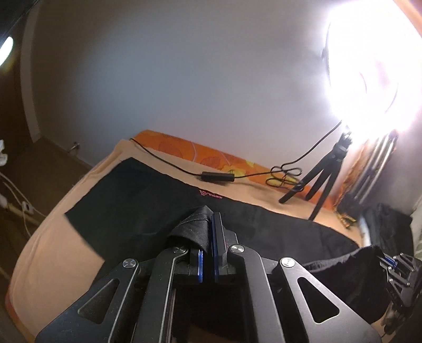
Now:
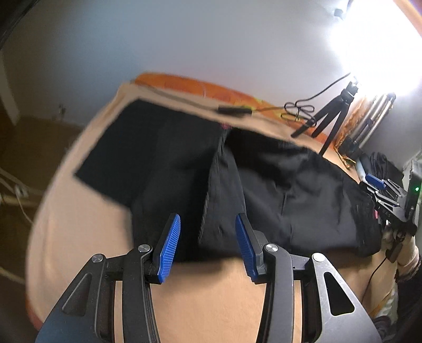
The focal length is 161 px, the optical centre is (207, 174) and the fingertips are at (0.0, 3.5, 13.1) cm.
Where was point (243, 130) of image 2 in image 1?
[221, 197]
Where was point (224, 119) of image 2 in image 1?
[205, 185]
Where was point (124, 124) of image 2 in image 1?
[115, 179]
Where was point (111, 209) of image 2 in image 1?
[90, 257]
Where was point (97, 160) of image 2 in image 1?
[86, 209]
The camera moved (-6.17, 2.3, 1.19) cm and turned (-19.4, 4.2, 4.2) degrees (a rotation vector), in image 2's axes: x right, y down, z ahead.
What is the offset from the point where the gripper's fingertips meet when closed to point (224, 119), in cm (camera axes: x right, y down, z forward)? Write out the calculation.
In image 1: (205, 185)
Lens distortion: small
Without the rotation = (205, 185) rotated by (19.4, -4.2, -4.2) degrees = (192, 130)
Disparity in x = 192 − 224 = -32 px
Pixels from centre = 192 − 207 = -15 px
Depth = (focal length × move right − pixels from centre × move ahead) ÷ disparity = (161 × (-6.17) − (-15) × 1.19) ÷ (-32) = (-993.37 − (-17.85)) ÷ (-32) = -975.52 ÷ (-32) = 30.5 cm
Right of the camera ≈ 3.4 cm
Down from the camera ≈ -11.0 cm
From the fingertips = (right, down, depth) − fingertips = (3.4, -11.0, 30.5) − (0.0, 3.5, 13.1) = (3.4, -14.5, 17.4) cm
Would closing now pinch that exact spot? no
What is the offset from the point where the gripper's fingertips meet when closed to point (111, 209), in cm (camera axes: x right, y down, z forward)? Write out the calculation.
In image 1: (90, 257)
Lens distortion: too large to triangulate
Depth by eye ≈ 17.4 cm
Right of the camera ≈ -12.1 cm
Down from the camera ≈ 4.4 cm
From the fingertips = (right, down, depth) − fingertips = (-12.1, 4.4, 17.4) − (0.0, 3.5, 13.1) = (-12.1, 0.9, 4.3) cm
Would closing now pinch that exact spot? no
